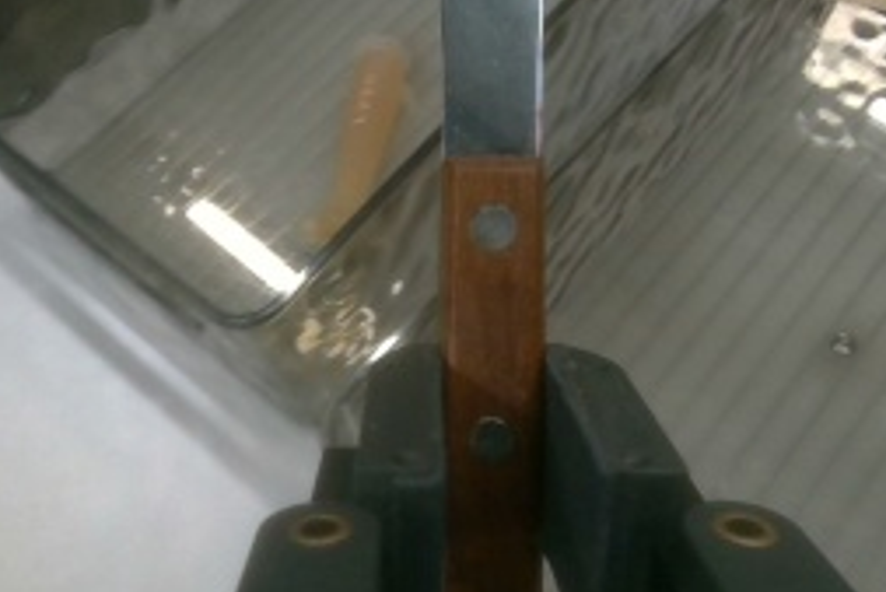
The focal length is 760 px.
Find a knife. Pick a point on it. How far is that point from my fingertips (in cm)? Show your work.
Where the fingertips would meet: pixel (483, 398), depth ≈ 11.2 cm
Knife: pixel (492, 285), depth ≈ 8.7 cm
Ahead = object depth - fingertip depth = 8.7 - 11.2 = -2.5 cm
Right of the fingertips ≈ -0.1 cm
Down from the fingertips ≈ -1.4 cm
Straight-line distance = sqrt(ahead^2 + right^2 + down^2) = sqrt((-2.5)^2 + (-0.1)^2 + (-1.4)^2) = 2.9 cm
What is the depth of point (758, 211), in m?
0.249
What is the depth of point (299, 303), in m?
0.167
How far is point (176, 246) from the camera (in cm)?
26.1
